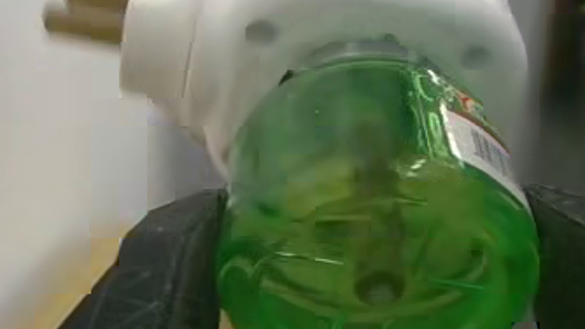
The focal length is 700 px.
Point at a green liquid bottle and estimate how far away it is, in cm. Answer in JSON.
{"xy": [379, 249], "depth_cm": 8.5}
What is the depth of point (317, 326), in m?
0.091
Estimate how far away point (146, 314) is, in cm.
6.7
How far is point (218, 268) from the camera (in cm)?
8.8
